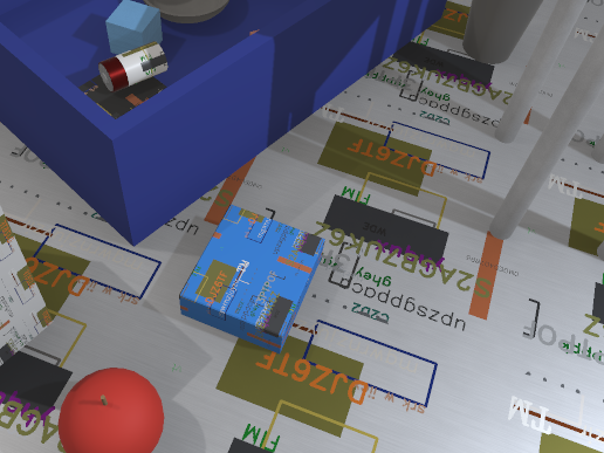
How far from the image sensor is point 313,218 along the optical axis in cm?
53.4

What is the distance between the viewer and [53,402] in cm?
43.3

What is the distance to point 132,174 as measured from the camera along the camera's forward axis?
0.445 m

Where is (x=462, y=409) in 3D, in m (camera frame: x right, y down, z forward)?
(0.107, 0.122, 0.458)

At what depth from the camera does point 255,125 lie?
0.532 meters

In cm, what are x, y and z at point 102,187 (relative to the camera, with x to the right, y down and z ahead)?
(-14.1, -2.7, 47.3)

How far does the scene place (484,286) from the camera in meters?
0.514

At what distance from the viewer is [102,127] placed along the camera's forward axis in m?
0.411

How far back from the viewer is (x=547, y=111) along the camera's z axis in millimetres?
628

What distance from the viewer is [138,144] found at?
42.9 cm

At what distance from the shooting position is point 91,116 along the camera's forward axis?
1.361 feet

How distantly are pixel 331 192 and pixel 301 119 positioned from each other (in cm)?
8.0

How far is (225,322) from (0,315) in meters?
0.142

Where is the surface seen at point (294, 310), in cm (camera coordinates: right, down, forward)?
(-0.5, 5.7, 45.8)
